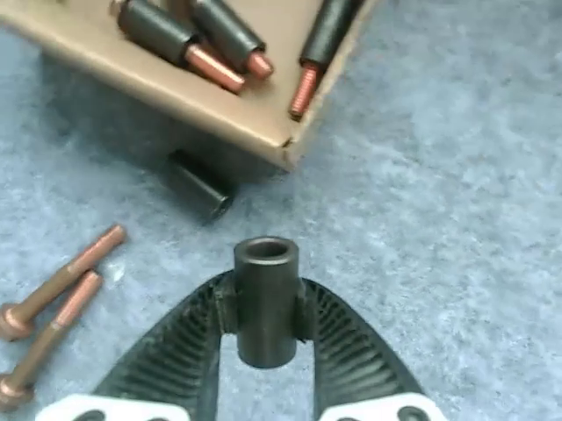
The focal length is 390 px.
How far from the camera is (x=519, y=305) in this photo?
7.06 inches

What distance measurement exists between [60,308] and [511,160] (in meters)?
0.231

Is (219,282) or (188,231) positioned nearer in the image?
(219,282)

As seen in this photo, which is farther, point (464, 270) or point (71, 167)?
point (71, 167)

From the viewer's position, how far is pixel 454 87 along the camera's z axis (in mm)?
190

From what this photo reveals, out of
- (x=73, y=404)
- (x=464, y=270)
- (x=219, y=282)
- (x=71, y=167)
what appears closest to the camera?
(x=73, y=404)

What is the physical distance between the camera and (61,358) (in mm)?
198

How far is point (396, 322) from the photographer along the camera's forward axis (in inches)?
7.26

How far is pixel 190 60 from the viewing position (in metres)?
0.190

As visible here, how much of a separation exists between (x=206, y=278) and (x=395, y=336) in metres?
0.094

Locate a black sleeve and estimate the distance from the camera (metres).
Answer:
(265, 307), 0.110 metres

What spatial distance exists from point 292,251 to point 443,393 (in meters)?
0.120

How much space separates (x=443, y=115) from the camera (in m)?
0.190

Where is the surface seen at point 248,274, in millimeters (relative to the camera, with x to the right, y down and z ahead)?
(-12, 17, 109)

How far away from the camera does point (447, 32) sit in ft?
0.631

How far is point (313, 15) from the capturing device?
198 millimetres

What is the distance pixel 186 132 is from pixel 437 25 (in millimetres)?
134

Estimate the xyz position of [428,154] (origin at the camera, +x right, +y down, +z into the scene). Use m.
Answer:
(0.066, -0.027, 0.189)
